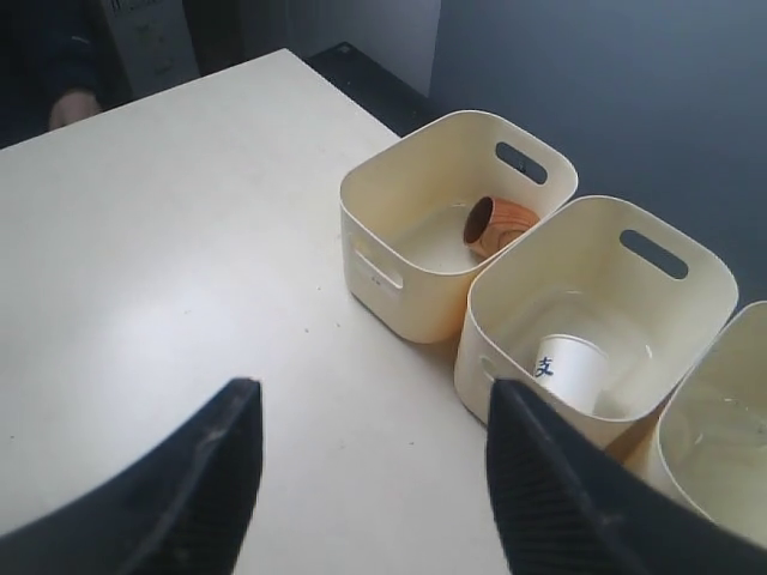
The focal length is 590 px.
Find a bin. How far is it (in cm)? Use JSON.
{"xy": [409, 198], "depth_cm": 72.3}
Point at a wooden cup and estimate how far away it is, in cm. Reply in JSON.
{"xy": [496, 221], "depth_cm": 67.2}
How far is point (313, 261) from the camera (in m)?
0.730
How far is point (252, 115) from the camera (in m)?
0.916
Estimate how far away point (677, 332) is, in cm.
62.7
